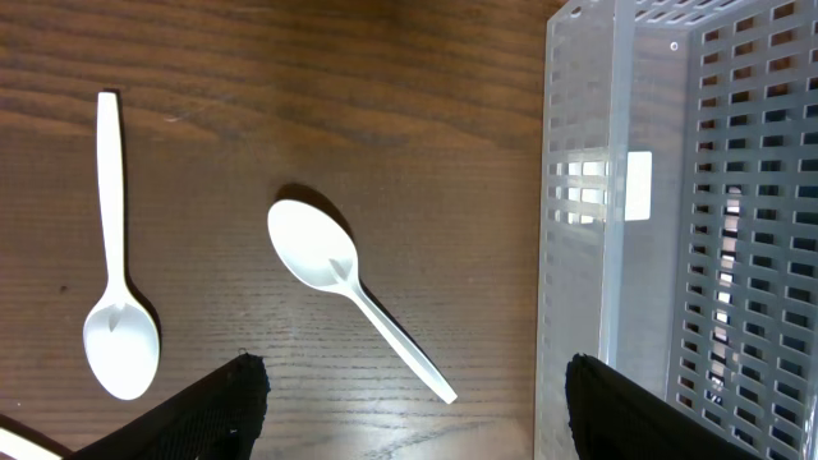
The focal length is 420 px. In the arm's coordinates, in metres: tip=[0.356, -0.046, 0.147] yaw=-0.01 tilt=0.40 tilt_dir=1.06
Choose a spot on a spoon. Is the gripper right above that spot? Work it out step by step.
Spoon: pixel (313, 244)
Going straight down, the gripper lands at: (358, 261)
Error right in the image ≈ -0.025 m
Error up in the image ≈ 0.011 m
Image right, in the arm's axes = (cos(yaw), sin(yaw)) = (cos(-0.01), sin(-0.01)) = (1.000, -0.010)
Image up, in the arm's axes = (-sin(yaw), cos(yaw)) = (0.010, 1.000)
Move = error right × image right + error up × image up = -0.025 × (1.000, -0.010) + 0.011 × (0.010, 1.000) = (-0.025, 0.011) m
Goal = tip + move = (0.356, -0.046) + (-0.025, 0.011) = (0.331, -0.035) m
Distance to move = √((-0.025)² + 0.011²) = 0.027 m
Lined up (within 0.02 m)? 0.027 ≥ 0.02, so no
